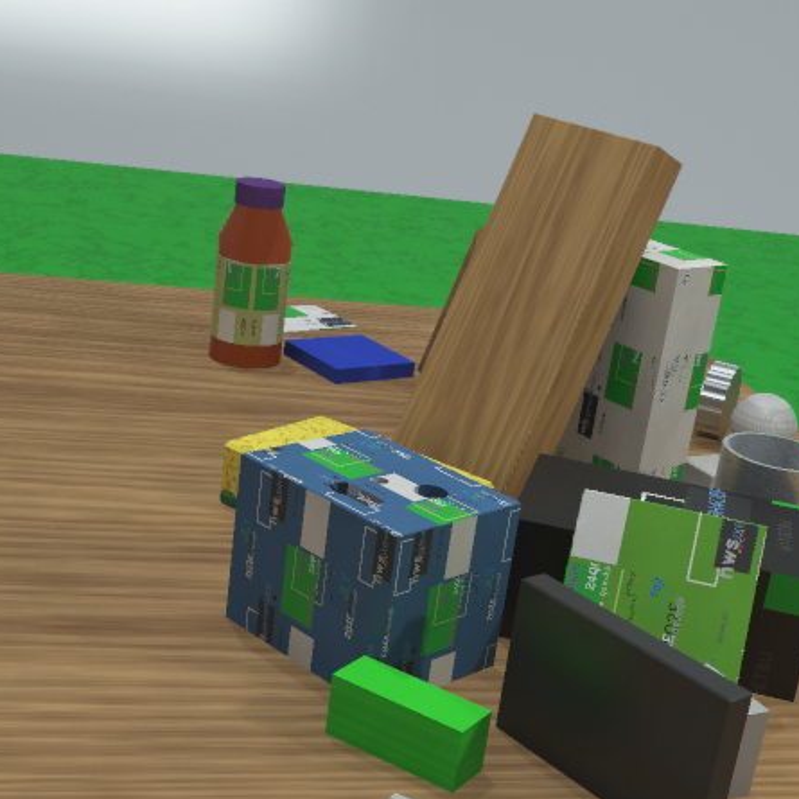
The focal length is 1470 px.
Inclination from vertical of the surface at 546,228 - 22°
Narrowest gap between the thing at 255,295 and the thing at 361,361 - 0.7 cm
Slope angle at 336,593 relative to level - 90°
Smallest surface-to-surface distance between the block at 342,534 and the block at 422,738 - 0.5 cm
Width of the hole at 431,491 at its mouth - 1.4 cm
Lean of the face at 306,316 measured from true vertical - 90°
